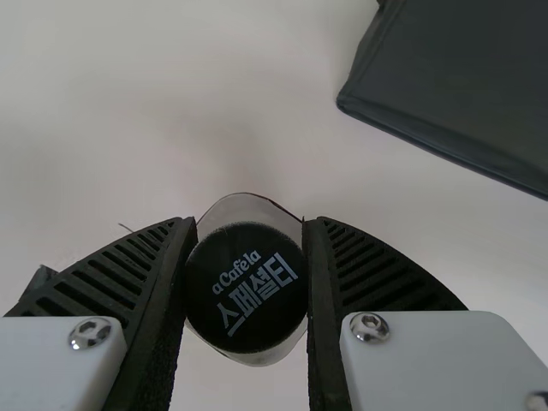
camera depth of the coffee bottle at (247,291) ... 9.4 cm
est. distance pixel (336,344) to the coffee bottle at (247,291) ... 3.4 cm
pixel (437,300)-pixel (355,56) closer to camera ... Pixel (437,300)
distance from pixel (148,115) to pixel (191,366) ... 21.9 cm
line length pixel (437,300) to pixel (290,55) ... 30.1 cm
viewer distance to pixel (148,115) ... 30.3 cm
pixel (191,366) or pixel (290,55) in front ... Pixel (191,366)
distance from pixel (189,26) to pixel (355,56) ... 16.2 cm
